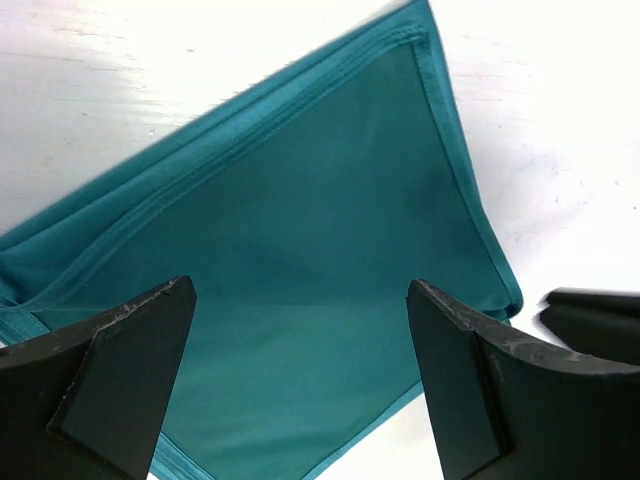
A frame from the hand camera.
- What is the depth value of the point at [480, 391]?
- 8.4 cm.
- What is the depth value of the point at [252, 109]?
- 17.7 cm.
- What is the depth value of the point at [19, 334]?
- 16.2 cm.
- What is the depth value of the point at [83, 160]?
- 15.5 cm.
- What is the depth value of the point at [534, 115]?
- 26.6 cm.
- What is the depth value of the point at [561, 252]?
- 33.3 cm.
